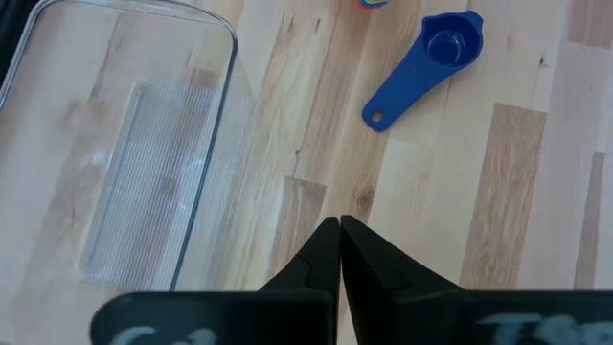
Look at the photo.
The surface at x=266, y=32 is 0 millimetres above the work surface.
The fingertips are 172 millimetres off the work surface.
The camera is 284 millimetres above the work surface.
